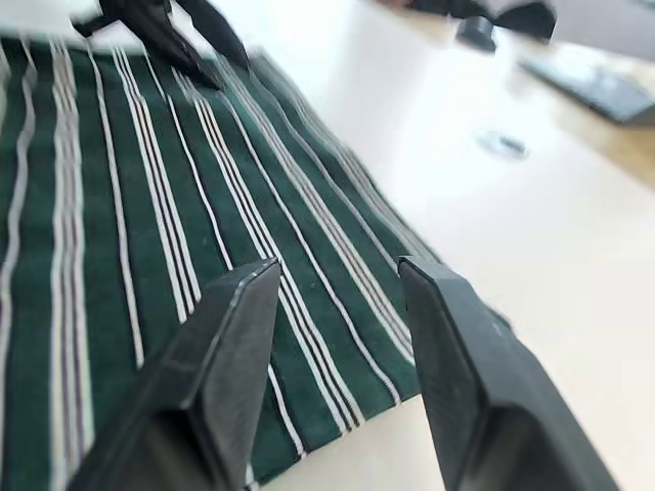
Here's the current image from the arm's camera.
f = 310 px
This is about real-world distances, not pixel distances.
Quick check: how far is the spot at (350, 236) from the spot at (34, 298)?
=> 15.1 centimeters.
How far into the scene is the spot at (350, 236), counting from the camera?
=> 18.7 centimeters.
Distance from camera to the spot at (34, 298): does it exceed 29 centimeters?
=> No.
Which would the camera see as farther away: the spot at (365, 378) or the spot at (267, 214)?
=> The spot at (267, 214).
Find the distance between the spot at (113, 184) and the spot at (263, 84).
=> 18.0 centimeters.
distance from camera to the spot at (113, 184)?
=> 17.5 centimeters.
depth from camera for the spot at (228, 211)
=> 18.1 centimeters.
